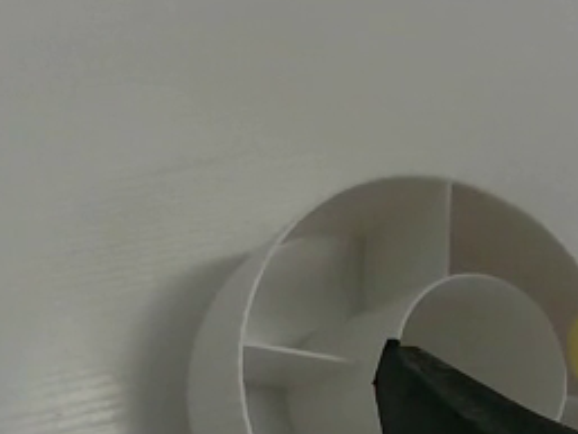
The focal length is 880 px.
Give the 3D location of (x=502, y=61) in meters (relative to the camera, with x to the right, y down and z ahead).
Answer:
(0.109, -0.080, 0.483)

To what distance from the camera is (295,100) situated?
43.2 centimetres

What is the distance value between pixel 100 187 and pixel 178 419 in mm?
106

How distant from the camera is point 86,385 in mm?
355

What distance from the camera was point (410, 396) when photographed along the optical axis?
13.5 cm

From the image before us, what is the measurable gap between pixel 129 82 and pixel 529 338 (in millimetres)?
207

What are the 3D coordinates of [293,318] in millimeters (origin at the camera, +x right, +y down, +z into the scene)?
(1, 44, 387)

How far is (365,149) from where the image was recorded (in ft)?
1.44

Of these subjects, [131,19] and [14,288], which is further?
[131,19]

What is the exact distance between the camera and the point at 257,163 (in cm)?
41.4

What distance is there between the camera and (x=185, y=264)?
0.39m

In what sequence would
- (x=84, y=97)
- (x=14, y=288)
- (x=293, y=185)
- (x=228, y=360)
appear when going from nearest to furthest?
1. (x=228, y=360)
2. (x=14, y=288)
3. (x=84, y=97)
4. (x=293, y=185)

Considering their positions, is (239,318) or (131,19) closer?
(239,318)

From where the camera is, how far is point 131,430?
1.168 feet

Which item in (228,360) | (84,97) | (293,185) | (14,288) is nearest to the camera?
(228,360)

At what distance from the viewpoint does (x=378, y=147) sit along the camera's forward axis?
0.44 m

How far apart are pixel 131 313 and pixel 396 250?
11.3cm

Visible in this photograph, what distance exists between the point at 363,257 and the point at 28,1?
0.19 metres

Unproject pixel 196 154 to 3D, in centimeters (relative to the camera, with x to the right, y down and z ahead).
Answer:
(-4.3, -2.9, 40.4)

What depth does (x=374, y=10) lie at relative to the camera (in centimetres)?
46.4

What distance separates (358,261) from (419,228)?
5.9cm

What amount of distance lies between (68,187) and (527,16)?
0.885ft
